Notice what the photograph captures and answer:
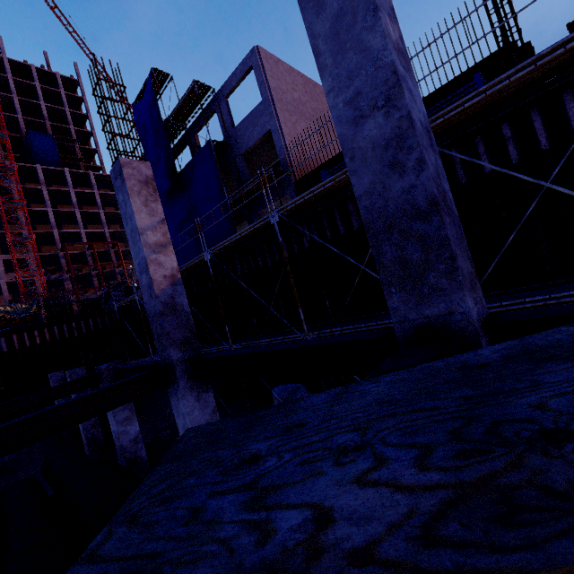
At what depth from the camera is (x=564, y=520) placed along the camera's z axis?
1.91 feet

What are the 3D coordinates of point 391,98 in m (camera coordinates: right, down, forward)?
(0.81, -1.47, 2.24)

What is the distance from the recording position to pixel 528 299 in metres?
5.21

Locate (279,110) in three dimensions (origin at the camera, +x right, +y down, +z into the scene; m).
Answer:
(-0.44, -10.22, 16.64)

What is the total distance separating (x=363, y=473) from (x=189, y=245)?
861 inches

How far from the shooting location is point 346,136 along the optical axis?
2.52 meters

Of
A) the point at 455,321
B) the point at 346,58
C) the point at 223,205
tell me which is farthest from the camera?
the point at 223,205

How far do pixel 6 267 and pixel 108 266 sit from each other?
15024mm

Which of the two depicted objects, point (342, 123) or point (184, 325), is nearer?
point (342, 123)

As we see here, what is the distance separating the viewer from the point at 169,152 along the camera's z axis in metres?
20.1

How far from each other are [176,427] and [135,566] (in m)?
13.2

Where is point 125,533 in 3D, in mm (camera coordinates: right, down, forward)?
(-524, 797, 930)

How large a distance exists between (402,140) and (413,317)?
142 cm

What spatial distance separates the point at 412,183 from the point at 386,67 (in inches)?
36.1

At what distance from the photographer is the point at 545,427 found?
0.86m

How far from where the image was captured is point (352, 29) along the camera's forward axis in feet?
7.68

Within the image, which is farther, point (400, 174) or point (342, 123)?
point (342, 123)

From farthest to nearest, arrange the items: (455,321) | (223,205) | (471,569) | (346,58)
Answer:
1. (223,205)
2. (346,58)
3. (455,321)
4. (471,569)

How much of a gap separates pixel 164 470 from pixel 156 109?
83.6 ft

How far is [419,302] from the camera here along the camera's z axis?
7.69 feet

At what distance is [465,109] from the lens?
5.89 m

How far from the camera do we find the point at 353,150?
2.50 meters

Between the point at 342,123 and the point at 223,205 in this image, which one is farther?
the point at 223,205
